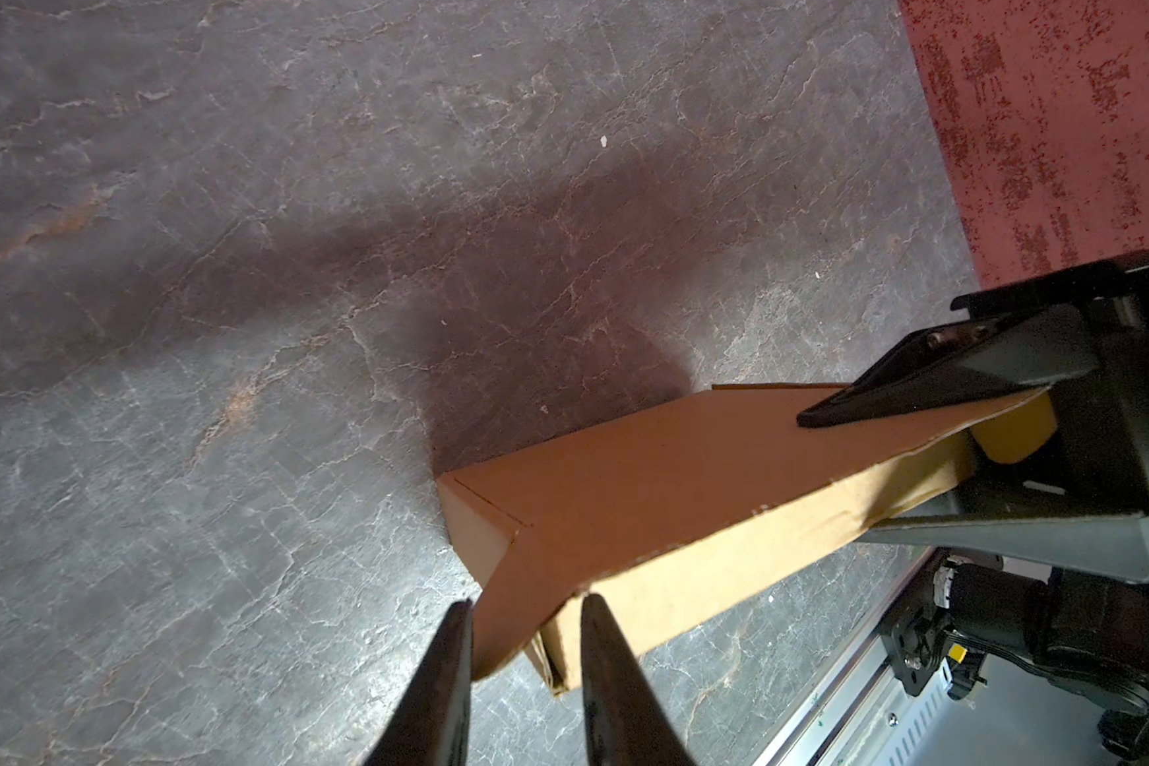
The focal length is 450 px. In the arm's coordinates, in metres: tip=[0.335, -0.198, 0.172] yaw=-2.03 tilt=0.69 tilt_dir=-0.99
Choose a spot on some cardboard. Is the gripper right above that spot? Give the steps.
Cardboard: at (697, 547)
Where the gripper would land: (407, 501)
Gap right in the image ≈ 0.053 m
Gap up in the image ≈ 0.008 m, after correcting for the viewing angle (in raw pixels, the point is below the landing spot)
Image right, in the arm's axes = (cos(yaw), sin(yaw)) = (cos(-2.03), sin(-2.03)) = (-0.443, -0.896)
Image up, in the arm's axes = (-sin(yaw), cos(yaw)) = (0.896, -0.443)
Move = gap right * image right + gap up * image up = 0.053 * (-0.443, -0.896) + 0.008 * (0.896, -0.443) = (-0.016, -0.051) m
Target = tip + move = (0.335, -0.198) + (-0.016, -0.051) = (0.319, -0.249) m
Distance to move = sqrt((-0.016)^2 + (-0.051)^2) = 0.053 m
Lined up (within 0.02 m)? 0.053 >= 0.02, so no
